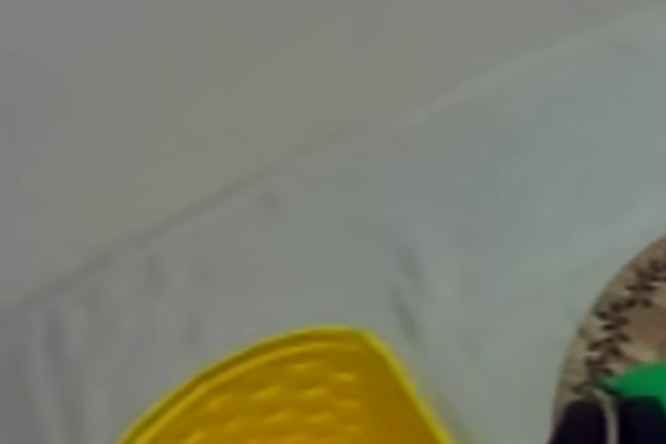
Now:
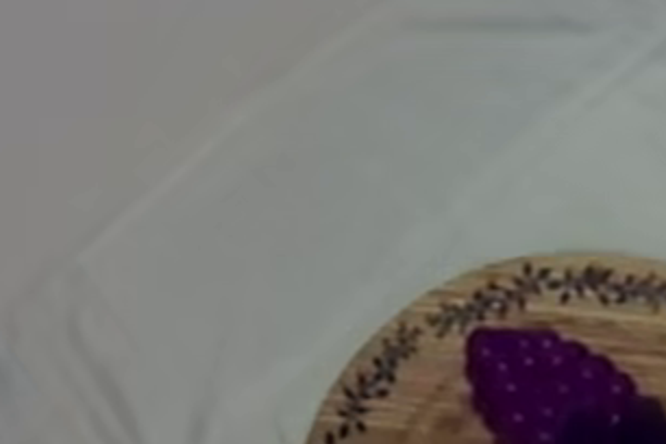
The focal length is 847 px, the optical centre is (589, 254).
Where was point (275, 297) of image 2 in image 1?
[576, 190]
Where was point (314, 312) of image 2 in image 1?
[612, 208]
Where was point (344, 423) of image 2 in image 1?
[632, 296]
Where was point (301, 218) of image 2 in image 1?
[607, 135]
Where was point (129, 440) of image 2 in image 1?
[409, 281]
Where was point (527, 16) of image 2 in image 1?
out of view
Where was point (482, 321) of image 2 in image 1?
out of view
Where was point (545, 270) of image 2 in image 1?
out of view
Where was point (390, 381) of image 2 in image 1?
out of view
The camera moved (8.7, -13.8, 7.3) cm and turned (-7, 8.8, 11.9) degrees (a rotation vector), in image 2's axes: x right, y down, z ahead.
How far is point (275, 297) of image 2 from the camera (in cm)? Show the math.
In image 1: (576, 190)
Lens distortion: too large to triangulate
Depth by eye ≈ 53.1 cm
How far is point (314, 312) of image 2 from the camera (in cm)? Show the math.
In image 1: (612, 208)
Lens distortion: too large to triangulate
Depth by eye ≈ 52.5 cm
